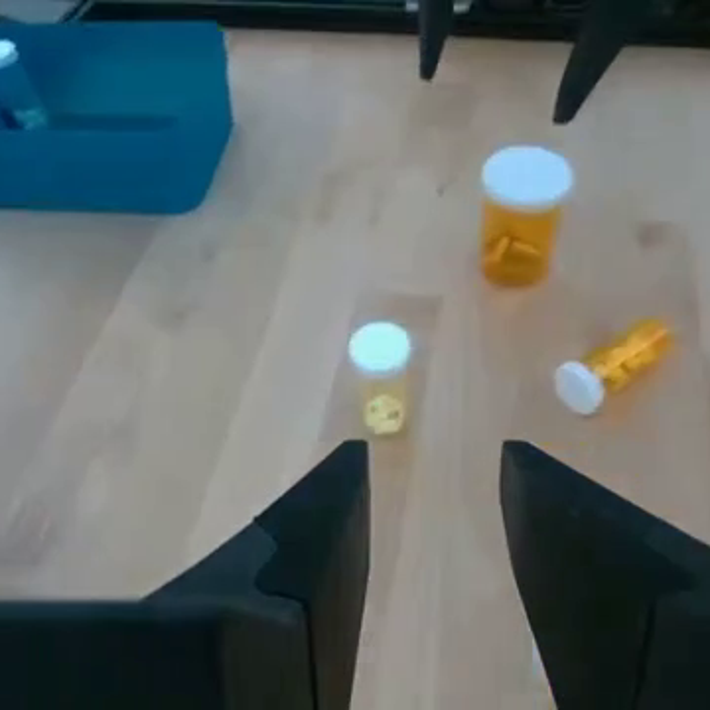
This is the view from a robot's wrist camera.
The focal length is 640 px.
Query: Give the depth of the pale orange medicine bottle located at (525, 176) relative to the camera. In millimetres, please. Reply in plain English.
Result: The distance between the lens and the pale orange medicine bottle located at (525, 176) is 321 mm.
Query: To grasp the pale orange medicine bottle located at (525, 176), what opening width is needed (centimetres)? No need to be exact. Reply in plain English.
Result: The pale orange medicine bottle located at (525, 176) is approximately 4 cm in width.
